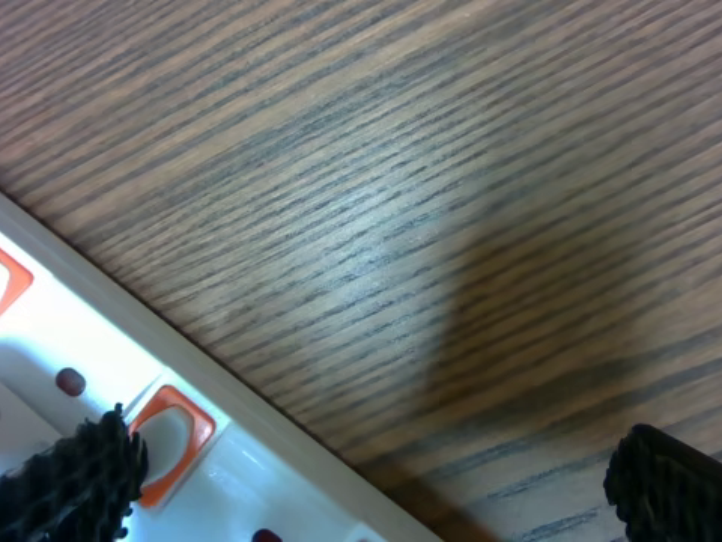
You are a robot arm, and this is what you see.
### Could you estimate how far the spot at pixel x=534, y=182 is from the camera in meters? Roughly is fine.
Looking through the camera, the spot at pixel x=534, y=182 is about 0.12 m away.

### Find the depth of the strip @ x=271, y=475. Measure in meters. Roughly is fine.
The strip @ x=271, y=475 is at a depth of 0.11 m.

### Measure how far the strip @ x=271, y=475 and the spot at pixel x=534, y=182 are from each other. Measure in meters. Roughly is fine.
The distance from the strip @ x=271, y=475 to the spot at pixel x=534, y=182 is 0.09 m.

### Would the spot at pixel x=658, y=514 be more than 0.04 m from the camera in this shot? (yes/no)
Yes

